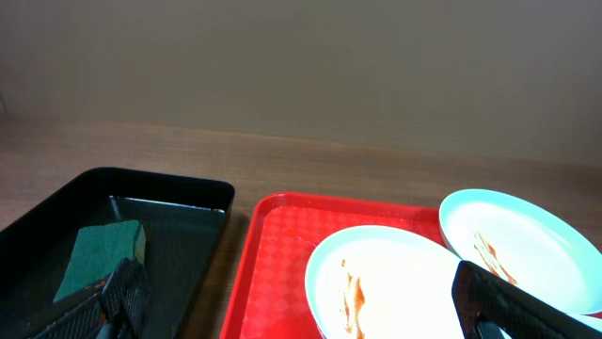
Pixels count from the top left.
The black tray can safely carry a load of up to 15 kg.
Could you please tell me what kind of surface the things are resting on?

They are resting on a brown wooden surface.

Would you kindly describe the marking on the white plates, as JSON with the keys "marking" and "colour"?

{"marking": "slender streaks", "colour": "orange-brown"}

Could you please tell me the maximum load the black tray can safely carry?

The black tray can safely carry up to 15 kg.

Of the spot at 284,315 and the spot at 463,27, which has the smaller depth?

spot at 284,315

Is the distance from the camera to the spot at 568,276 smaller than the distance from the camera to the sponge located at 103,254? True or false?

false

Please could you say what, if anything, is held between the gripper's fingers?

Nothing, the gripper is open

